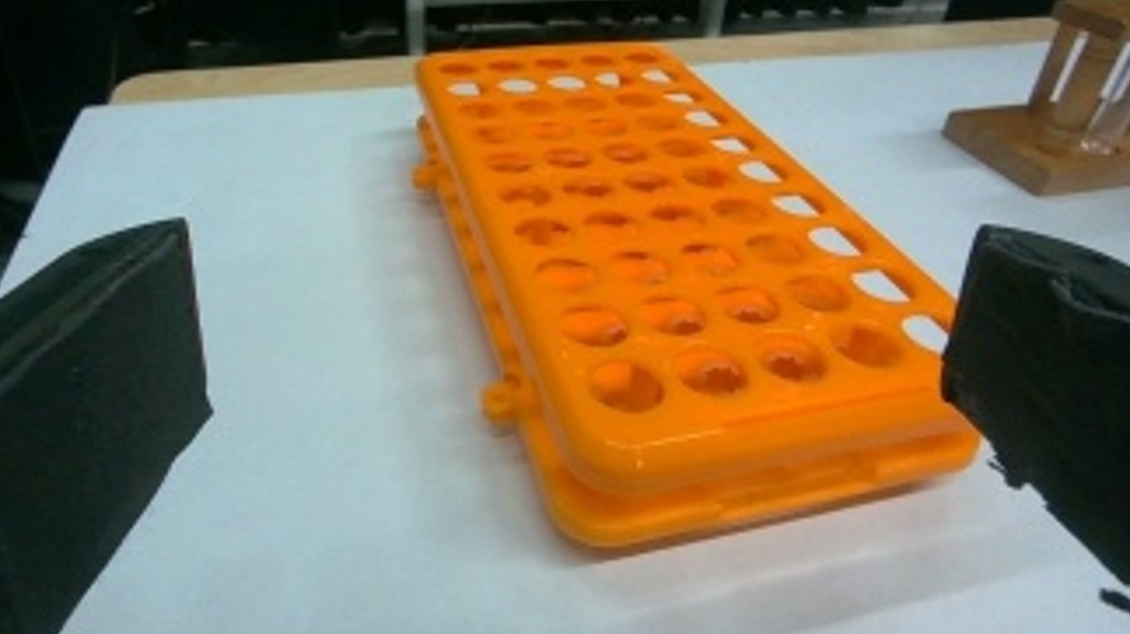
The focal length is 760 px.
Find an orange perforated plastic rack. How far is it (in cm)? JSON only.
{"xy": [718, 324], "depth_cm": 20.3}
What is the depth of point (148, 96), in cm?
47.5
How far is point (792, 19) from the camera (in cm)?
249.2
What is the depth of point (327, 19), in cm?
168.1
